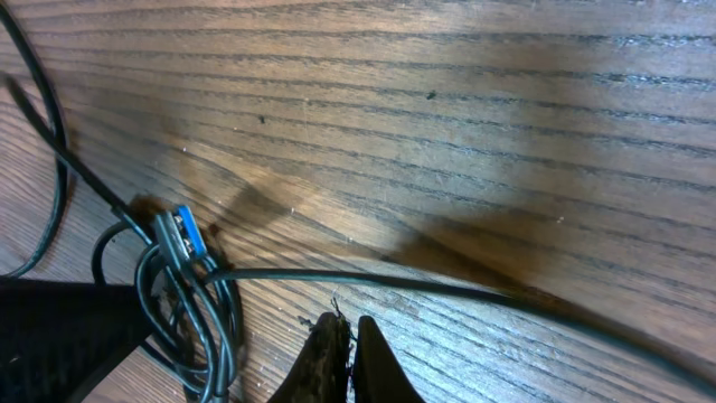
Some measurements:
Give the depth of the surface at (336, 205) relative to the camera. Report lengths in centimetres. Round it. Number only.
12
Kindly provide the distance between the surface at (434, 225) and the surface at (38, 347). Report lengths in centimetres. Round it. Number only.
14
Measure how far the surface at (336, 205) and the surface at (233, 49) are from each other. Report lengths in centimetres. Round it. Number only.
7
From where this photo was taken, how far away is the surface at (38, 347)? Report lengths in centimetres. Round it. Number only.
12
